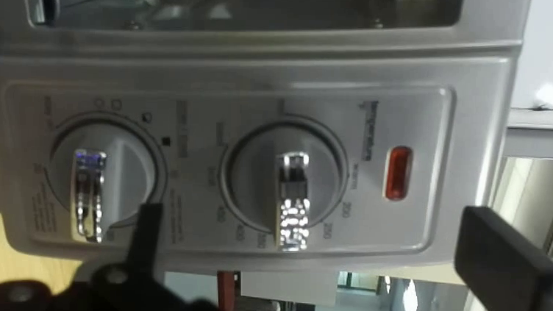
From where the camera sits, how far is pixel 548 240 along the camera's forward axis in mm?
2494

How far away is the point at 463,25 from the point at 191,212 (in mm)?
105

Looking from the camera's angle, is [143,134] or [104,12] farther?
[104,12]

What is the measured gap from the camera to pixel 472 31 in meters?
0.173

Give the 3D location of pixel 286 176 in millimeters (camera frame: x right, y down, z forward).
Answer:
(3, 6, 162)

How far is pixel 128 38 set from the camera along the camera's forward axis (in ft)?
0.541

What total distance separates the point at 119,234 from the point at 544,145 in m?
0.467

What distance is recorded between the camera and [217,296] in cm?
302.1

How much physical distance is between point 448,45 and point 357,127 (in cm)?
3.6

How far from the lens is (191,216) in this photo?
0.183m

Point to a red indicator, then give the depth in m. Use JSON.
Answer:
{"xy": [397, 173], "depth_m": 0.184}

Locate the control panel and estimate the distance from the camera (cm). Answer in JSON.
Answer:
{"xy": [197, 170], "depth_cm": 17.7}

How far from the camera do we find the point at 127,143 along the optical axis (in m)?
0.169

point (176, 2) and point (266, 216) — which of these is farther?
point (176, 2)

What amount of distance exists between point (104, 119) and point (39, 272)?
0.234m

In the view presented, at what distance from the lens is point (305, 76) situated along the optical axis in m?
0.165

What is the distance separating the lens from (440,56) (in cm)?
17.0

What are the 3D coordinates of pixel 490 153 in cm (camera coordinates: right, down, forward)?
(7.1, -0.1, 19.1)

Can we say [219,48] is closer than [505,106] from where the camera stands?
Yes
